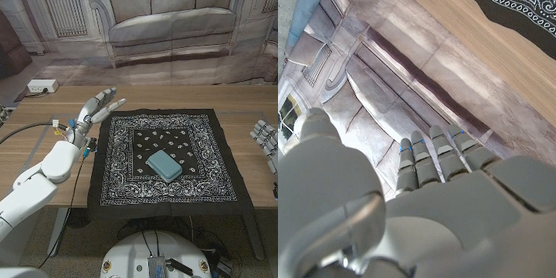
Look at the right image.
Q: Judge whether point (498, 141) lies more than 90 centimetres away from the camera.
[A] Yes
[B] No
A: [B] No
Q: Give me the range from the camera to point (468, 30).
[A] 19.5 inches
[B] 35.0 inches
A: [A] 19.5 inches
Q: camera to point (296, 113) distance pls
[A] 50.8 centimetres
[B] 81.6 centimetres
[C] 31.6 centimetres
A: [B] 81.6 centimetres
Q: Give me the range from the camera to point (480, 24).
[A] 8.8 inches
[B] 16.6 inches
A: [B] 16.6 inches
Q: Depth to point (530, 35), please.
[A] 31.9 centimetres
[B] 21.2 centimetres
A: [A] 31.9 centimetres
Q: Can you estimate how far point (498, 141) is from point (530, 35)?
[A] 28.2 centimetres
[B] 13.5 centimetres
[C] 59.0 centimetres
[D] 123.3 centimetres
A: [A] 28.2 centimetres
